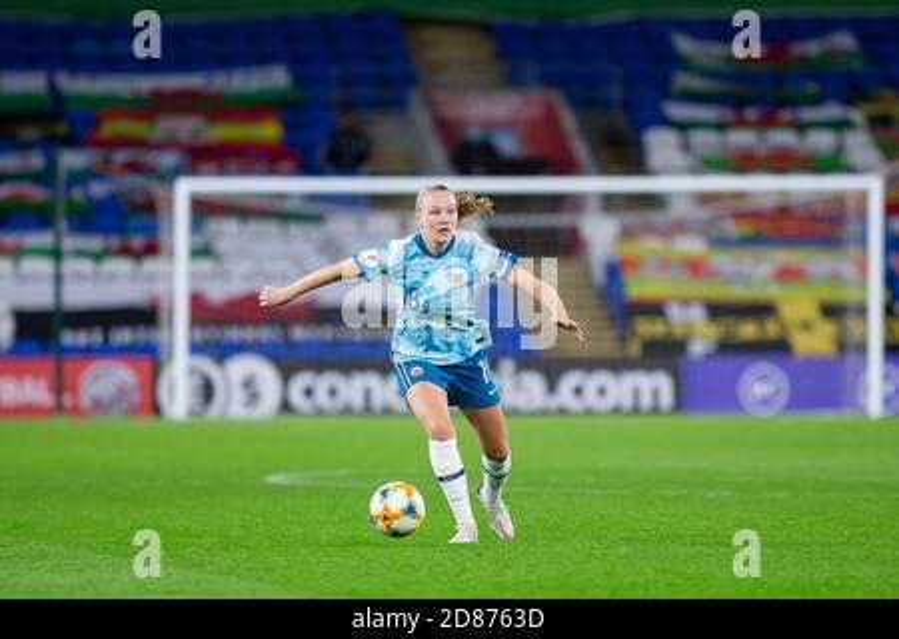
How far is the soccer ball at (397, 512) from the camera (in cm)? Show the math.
Endpoints: (368, 508), (426, 509)
Physical size: about 30.7 cm
Apparent size = sqrt((426 - 368)^2 + (509 - 508)^2) = 58 px
Focal length: about 2050 px
Distance = focal length * physical size / apparent size = 2050 * 30.7 / 58 = 1085.1 cm
